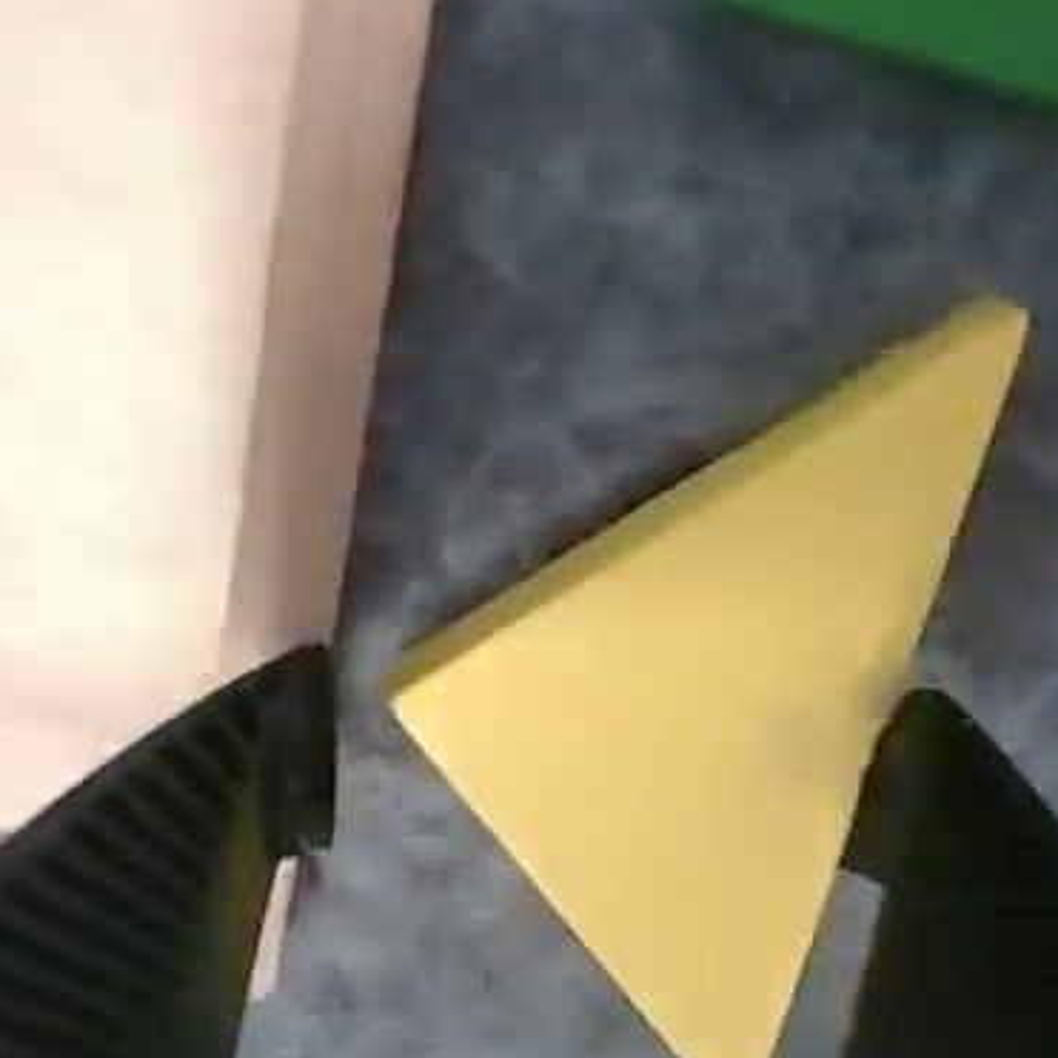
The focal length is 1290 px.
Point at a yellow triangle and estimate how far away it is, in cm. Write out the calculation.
Position in the image: (660, 720)
Edge pixels: (521, 587), (886, 717)
Size in the image = √((886 − 521)² + (717 − 587)²) = 387 px
Actual size ≈ 3.7 cm
Depth = focal length × actual size ÷ size in the image = 1290 × 3.7 ÷ 387 = 12.3 cm
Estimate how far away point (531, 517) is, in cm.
12.9
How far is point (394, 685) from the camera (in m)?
0.130
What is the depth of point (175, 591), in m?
0.132
